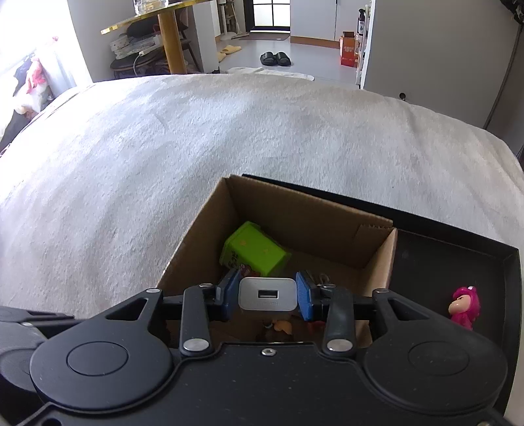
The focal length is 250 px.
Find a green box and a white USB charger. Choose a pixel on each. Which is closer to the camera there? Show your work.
Green box: pixel (254, 251), depth ≈ 21.2 cm
White USB charger: pixel (267, 293), depth ≈ 12.9 cm
Compare the depths: 12.9 < 21.2
Answer: white USB charger
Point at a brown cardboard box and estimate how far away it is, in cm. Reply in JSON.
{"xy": [305, 210], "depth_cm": 20.4}
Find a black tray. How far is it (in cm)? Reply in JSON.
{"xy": [458, 262], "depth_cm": 24.2}
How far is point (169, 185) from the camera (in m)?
0.343
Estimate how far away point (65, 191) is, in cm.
36.3
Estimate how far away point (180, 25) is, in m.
1.057
